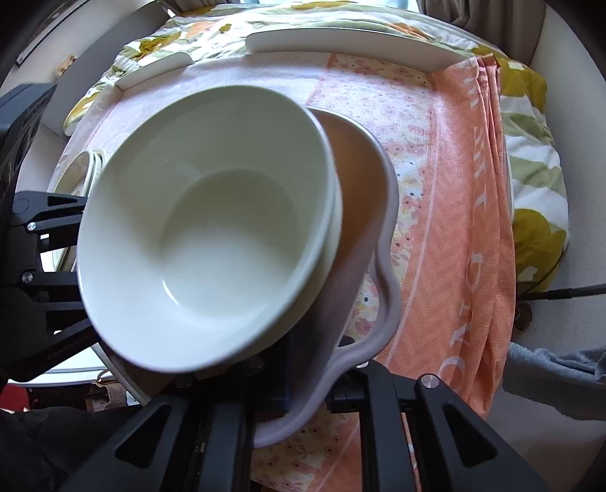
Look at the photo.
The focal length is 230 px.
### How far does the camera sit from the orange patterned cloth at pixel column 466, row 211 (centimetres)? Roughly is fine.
Around 14 centimetres.

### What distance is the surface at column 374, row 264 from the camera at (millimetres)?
Around 78 millimetres.

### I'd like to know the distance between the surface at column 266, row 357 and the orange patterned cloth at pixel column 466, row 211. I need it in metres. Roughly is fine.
Around 0.16 metres.

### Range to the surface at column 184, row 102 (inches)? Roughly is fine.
Around 3 inches.

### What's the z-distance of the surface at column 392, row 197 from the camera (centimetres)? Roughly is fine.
Around 8 centimetres.

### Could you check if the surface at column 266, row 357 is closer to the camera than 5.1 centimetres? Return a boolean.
False

